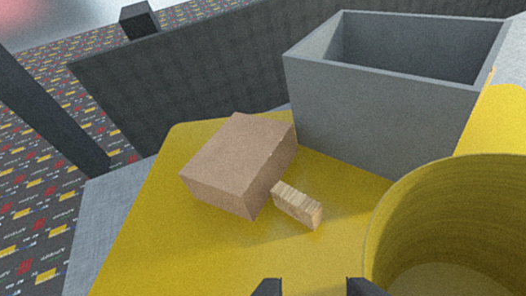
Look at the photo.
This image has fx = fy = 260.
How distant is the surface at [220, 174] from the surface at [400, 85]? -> 8.7 inches.
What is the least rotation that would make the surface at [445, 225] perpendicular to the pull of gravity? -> 81 degrees.
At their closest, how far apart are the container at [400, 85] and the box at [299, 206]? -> 3.6 inches.
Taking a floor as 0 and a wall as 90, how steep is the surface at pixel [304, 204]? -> 1 degree.
